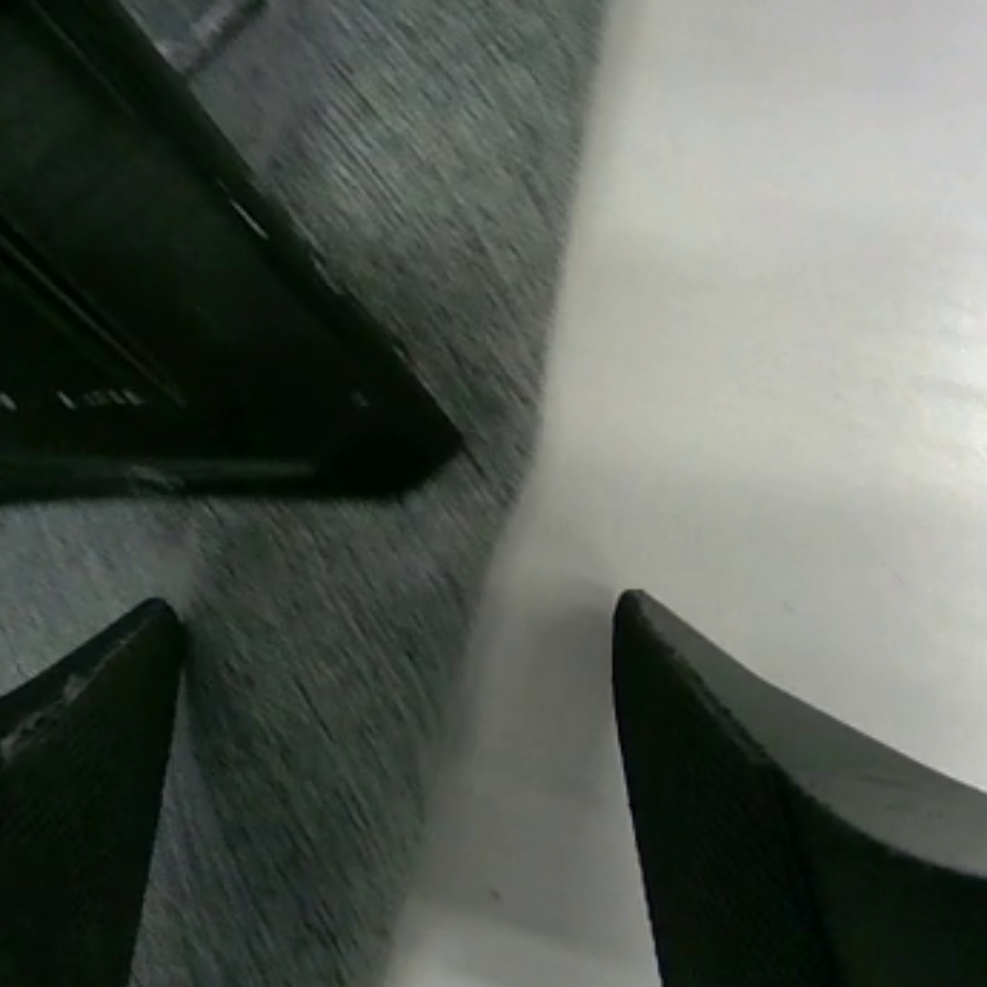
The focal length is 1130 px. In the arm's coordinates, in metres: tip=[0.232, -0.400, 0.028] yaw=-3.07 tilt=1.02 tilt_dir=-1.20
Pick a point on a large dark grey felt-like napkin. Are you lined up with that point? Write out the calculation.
Large dark grey felt-like napkin: at (413, 164)
Spot straight below the gripper: (430, 613)
Gap right in the picture ≈ 0.001 m
Gap up in the picture ≈ 0.064 m
Picture right, in the arm's axes = (cos(yaw), sin(yaw)) = (cos(-3.07), sin(-3.07)) = (-0.997, -0.072)
Picture up, in the arm's axes = (-sin(yaw), cos(yaw)) = (0.072, -0.997)
Move = gap right × picture right + gap up × picture up = 0.001 × (-0.997, -0.072) + 0.064 × (0.072, -0.997) = (0.004, -0.064) m
New position = tip + move = (0.232, -0.400) + (0.004, -0.064) = (0.236, -0.464) m
Distance to move = √(0.004² + (-0.064)²) = 0.064 m
Lined up (within 0.02 m)? 0.064 ≥ 0.02, so no
